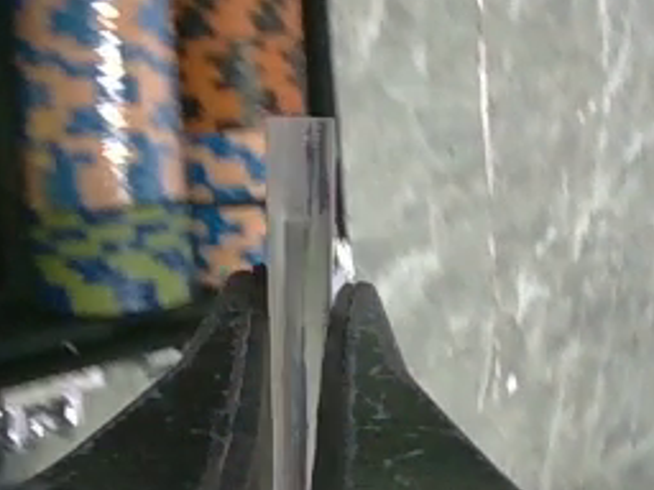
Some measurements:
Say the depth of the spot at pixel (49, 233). about 26 centimetres
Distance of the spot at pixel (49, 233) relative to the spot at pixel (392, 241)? about 16 centimetres
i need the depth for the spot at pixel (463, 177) about 42 centimetres
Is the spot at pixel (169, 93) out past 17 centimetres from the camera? yep
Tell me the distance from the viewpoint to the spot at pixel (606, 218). about 49 centimetres
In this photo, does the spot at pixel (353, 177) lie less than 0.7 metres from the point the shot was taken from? yep
